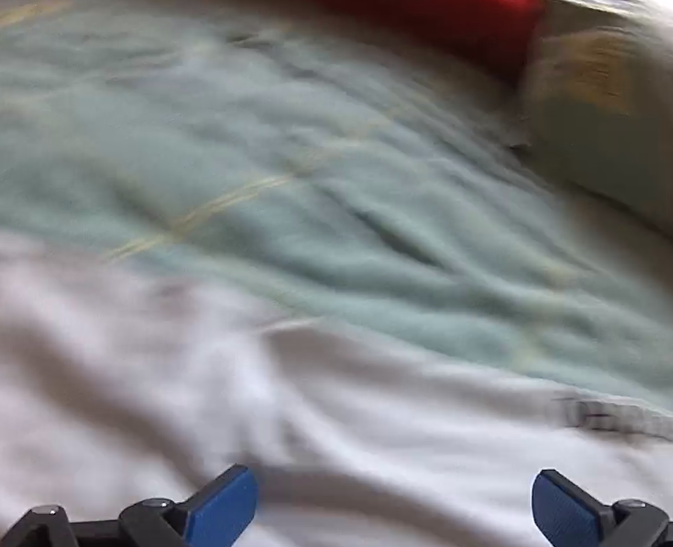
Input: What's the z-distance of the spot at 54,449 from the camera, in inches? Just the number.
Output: 5.2
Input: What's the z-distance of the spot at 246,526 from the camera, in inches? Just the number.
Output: 5.2
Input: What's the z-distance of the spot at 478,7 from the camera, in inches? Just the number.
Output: 20.0
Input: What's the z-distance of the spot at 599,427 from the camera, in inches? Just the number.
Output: 8.1
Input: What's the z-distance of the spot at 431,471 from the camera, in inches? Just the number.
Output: 6.4
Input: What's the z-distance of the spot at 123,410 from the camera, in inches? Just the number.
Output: 5.8
